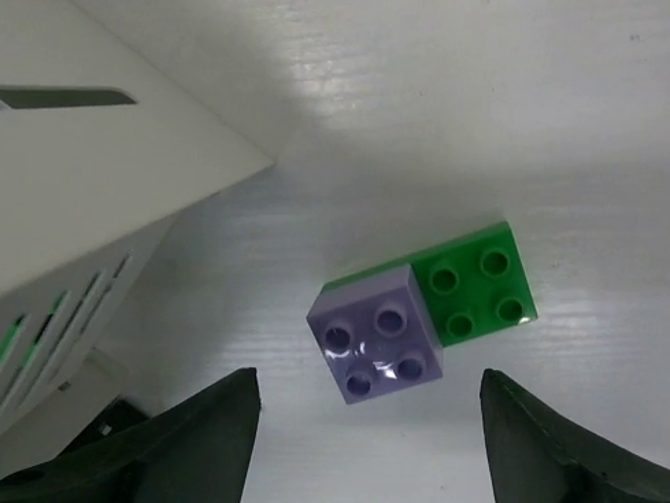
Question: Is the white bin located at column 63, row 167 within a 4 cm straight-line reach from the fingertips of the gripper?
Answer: no

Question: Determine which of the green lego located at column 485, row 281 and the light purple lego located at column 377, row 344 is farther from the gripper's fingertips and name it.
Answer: the green lego

